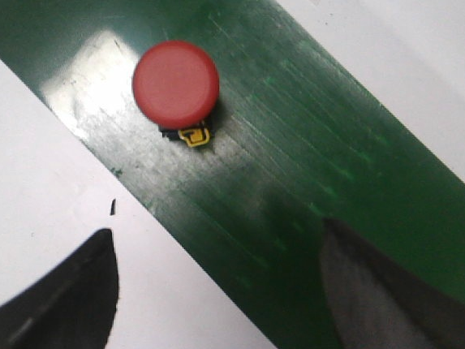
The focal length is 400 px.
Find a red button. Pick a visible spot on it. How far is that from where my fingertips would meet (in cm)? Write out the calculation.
Where the fingertips would meet: at (225, 256), depth ≈ 11.7 cm
Red button: at (177, 78), depth ≈ 16.2 cm
Forward = object depth − fingertip depth = 16.2 − 11.7 = 4.5 cm
Right of the fingertips ≈ -1.8 cm
Down from the fingertips ≈ -6.0 cm
Total distance = √(forward² + right² + down²) = √(4.5² + (-1.8)² + (-6.0)²) = 7.7 cm
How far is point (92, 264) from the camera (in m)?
0.093
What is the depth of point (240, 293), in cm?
23.7
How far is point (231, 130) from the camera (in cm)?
24.7
